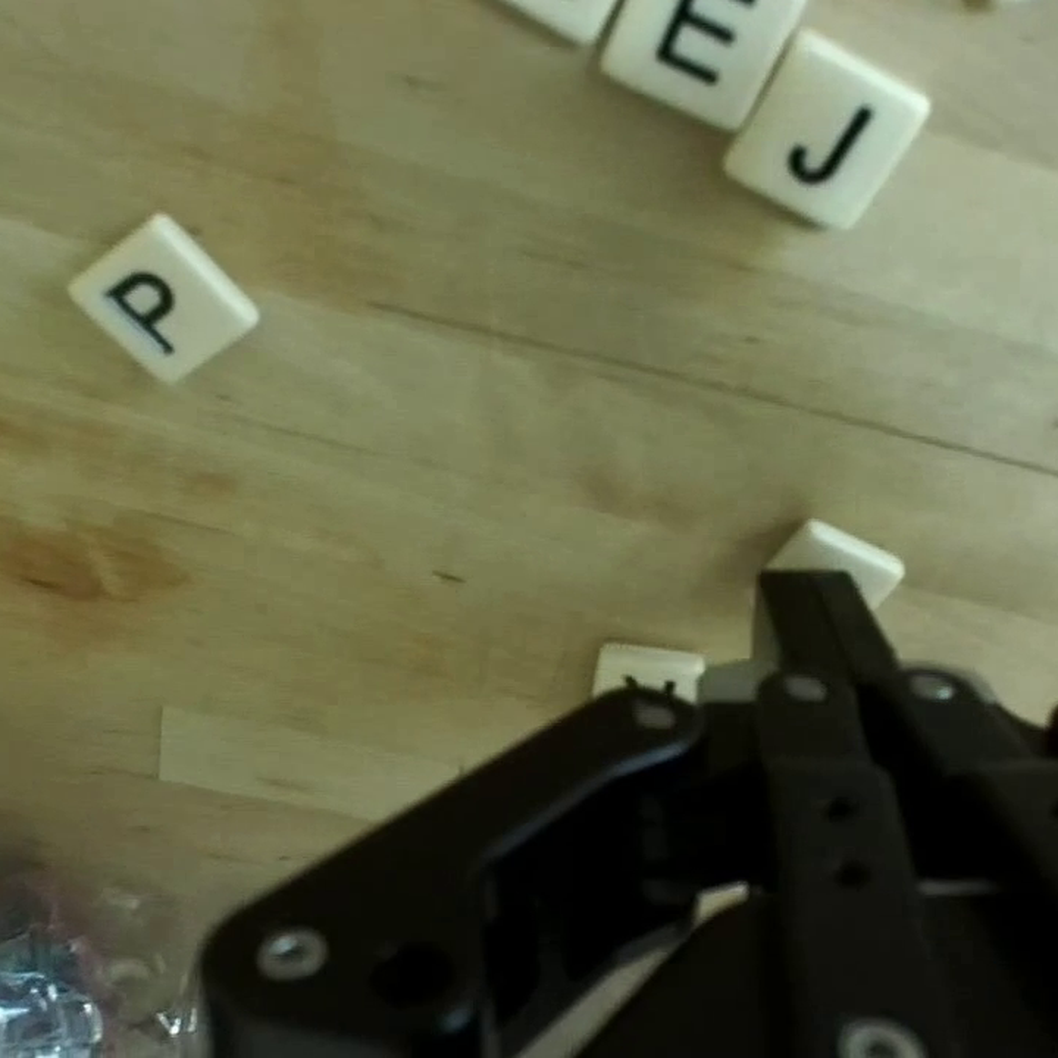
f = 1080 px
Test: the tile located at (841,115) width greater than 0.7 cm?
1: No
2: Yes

2

